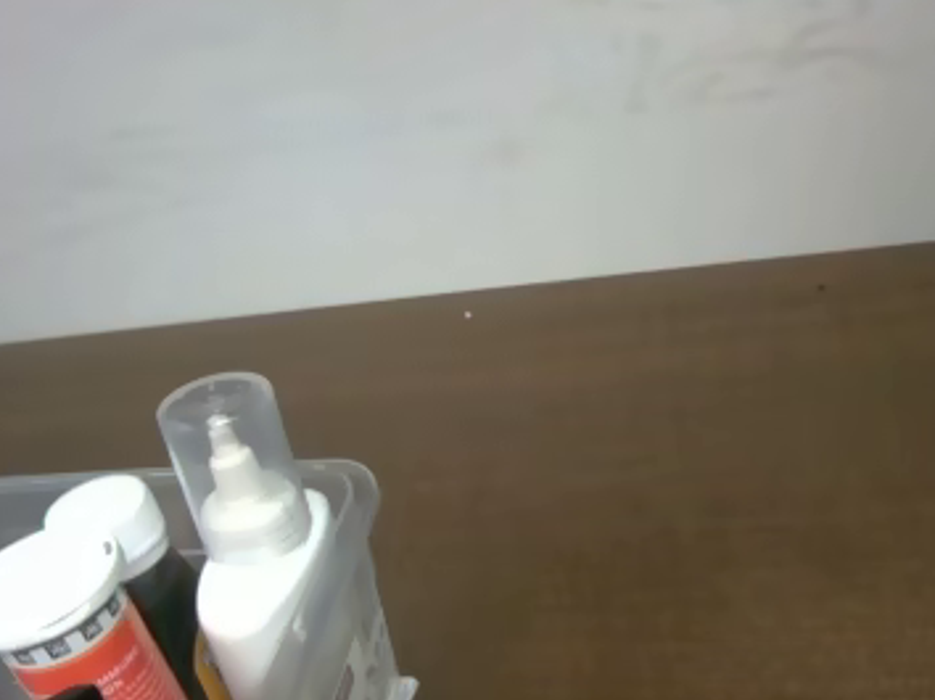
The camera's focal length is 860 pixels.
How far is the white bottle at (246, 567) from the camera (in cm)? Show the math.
Real span ≈ 2.7 cm
Opposite edges: (208, 564), (310, 573)
Span in pixels = √((310 - 208)² + (573 - 564)²) = 102 px
Distance from the camera = focal length × real span / span in pixels = 860 × 2.7 / 102 = 22.8 cm
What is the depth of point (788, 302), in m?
0.54
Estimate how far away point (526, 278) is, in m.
0.63
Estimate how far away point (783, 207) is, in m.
0.58
